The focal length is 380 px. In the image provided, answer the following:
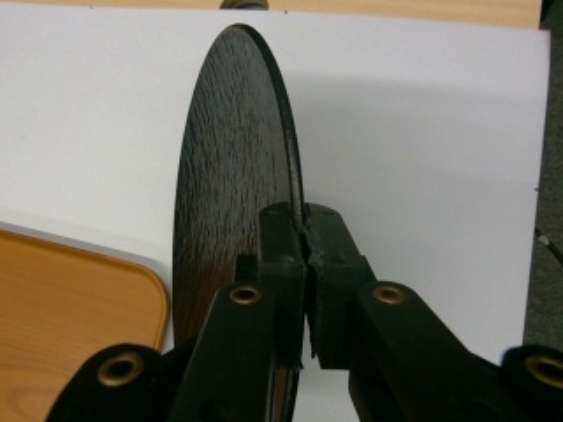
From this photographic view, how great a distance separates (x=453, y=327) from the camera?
0.841 feet

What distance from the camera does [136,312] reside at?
0.937 feet

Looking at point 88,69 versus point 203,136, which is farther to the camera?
point 88,69

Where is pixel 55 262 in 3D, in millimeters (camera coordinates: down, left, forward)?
(43, 187, 306)

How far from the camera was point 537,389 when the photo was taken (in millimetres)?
57

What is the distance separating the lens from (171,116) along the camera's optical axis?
12.70 inches

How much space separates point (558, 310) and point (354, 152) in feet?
2.606

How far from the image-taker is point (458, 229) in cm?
26.8

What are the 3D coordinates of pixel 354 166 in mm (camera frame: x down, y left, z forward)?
(-34, -54, 289)

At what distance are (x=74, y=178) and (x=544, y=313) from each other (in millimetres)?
927

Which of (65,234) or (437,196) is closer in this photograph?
(437,196)

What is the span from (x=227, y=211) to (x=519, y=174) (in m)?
0.209

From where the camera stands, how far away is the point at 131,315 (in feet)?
0.938

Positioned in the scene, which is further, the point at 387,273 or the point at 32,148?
the point at 32,148

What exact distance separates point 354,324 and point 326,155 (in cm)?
22.6

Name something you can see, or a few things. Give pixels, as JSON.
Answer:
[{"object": "disc", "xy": [231, 176]}]

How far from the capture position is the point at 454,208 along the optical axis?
0.272 meters

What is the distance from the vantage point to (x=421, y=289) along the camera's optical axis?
0.866ft
